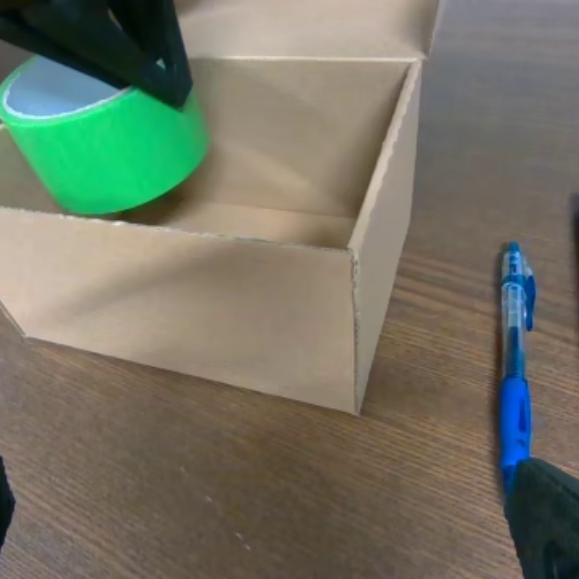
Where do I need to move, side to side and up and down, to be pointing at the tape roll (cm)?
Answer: Left: 6.5 centimeters; up: 3.3 centimeters
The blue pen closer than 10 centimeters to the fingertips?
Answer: No
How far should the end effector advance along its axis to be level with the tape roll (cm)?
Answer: 16.0 centimeters
